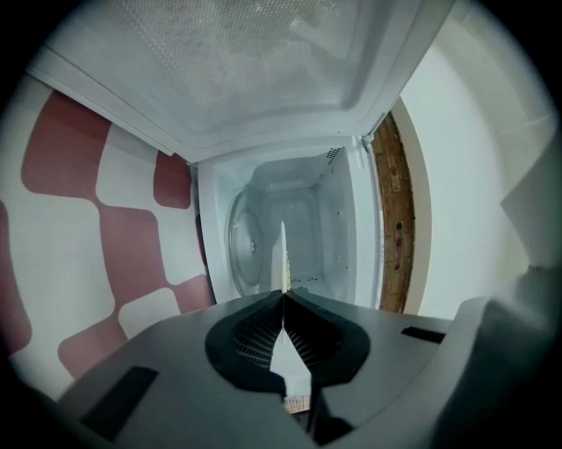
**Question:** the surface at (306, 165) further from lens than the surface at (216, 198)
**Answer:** yes

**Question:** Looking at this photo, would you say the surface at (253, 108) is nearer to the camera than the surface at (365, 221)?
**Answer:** yes

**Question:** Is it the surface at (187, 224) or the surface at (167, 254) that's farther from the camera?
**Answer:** The surface at (187, 224) is the more distant one.

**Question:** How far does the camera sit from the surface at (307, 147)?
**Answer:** Estimated at 0.15 metres.

